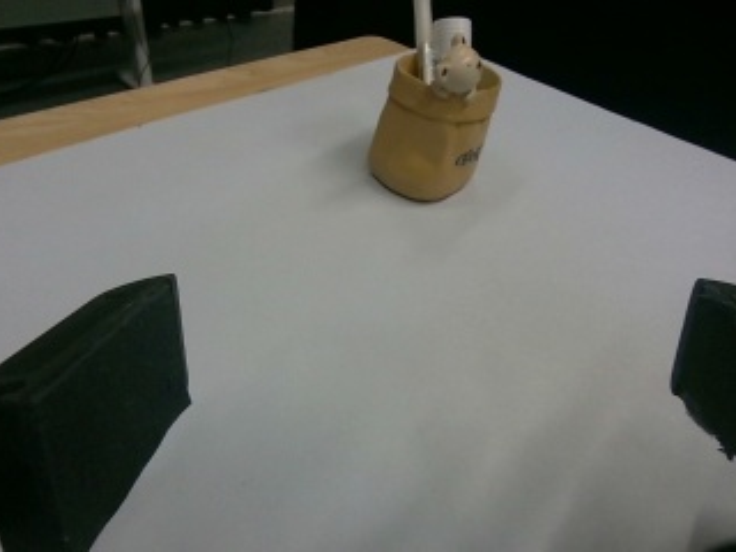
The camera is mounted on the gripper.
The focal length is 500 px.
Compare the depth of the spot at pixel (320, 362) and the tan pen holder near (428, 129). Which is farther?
The tan pen holder near (428, 129)
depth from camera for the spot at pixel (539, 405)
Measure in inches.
9.1 in
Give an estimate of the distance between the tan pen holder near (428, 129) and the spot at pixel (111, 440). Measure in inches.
10.9 in
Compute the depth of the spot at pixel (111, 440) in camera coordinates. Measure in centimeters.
7.0 cm
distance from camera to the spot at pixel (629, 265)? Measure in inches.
12.8 in
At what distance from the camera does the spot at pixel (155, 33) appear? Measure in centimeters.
206.9 cm
